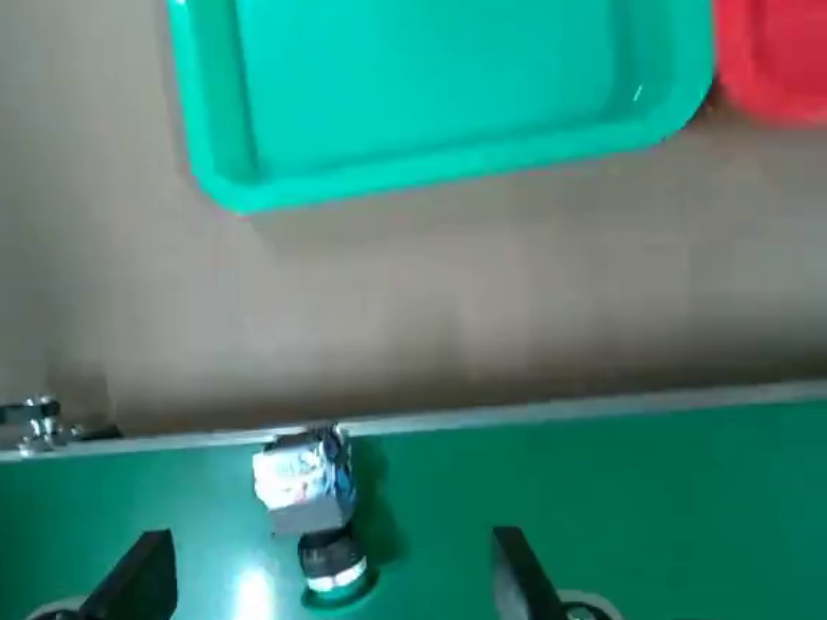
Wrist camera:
Which way, and how far, should the hand shift sideways to be centered on the conveyor? No need to be exact. 9cm right
Give me the side offset to the green tray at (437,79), measured from the fingertips. No need to be exact. 5cm right
The green tray — depth? No need to be exact. roughly 30cm
